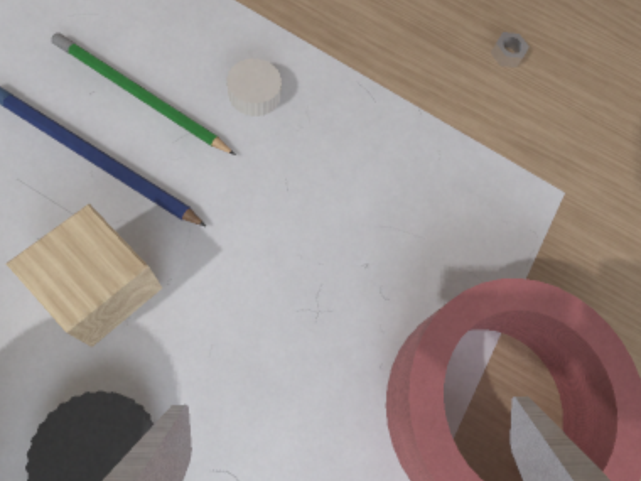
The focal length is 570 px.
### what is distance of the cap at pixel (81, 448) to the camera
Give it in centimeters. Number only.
24.5

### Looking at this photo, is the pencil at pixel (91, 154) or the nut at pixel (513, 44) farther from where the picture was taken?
nut

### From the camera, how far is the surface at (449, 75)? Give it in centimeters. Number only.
34.3

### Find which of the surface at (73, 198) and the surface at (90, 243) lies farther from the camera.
surface at (73, 198)

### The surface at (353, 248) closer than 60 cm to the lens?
Yep.

